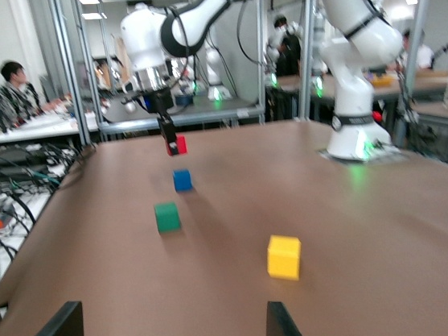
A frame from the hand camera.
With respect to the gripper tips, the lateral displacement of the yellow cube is 16 cm right.
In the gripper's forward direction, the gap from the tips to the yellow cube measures 36 cm.
